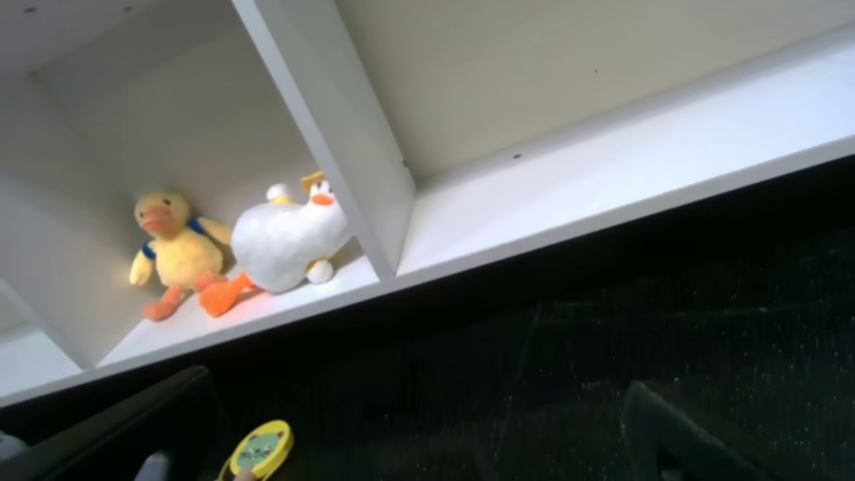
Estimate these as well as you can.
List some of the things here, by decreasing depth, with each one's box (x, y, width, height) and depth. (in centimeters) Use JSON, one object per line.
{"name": "white shelf", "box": [0, 323, 81, 81], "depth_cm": 51.8}
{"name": "yellow plush duck", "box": [130, 192, 101, 129], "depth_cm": 45.6}
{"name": "white shelf", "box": [99, 255, 279, 115], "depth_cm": 40.0}
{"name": "white plush duck", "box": [200, 172, 150, 143], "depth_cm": 35.5}
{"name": "yellow tape measure", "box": [218, 421, 76, 60], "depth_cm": 33.8}
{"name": "white shelf", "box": [398, 28, 457, 254], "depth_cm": 30.7}

